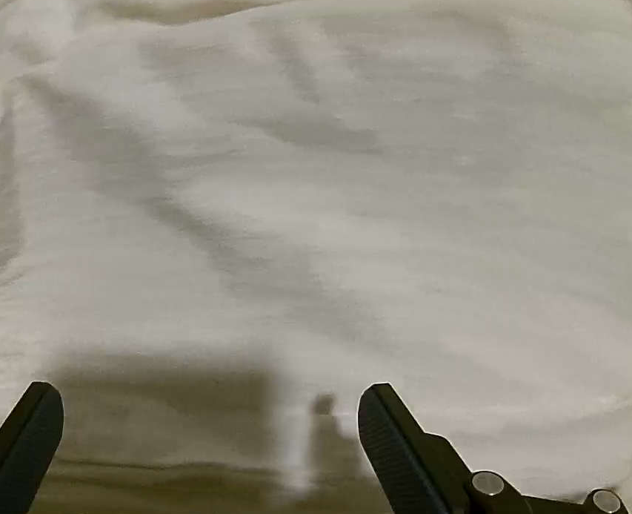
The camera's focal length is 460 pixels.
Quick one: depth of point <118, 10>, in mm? Maybe 145 mm.
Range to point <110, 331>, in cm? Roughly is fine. Somewhere near 15 cm.
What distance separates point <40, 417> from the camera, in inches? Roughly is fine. 3 in from the camera.
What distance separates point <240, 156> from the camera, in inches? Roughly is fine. Looks like 6 in.
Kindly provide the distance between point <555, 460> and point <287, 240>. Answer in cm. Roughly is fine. About 15 cm.
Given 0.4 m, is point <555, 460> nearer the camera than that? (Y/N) Y.
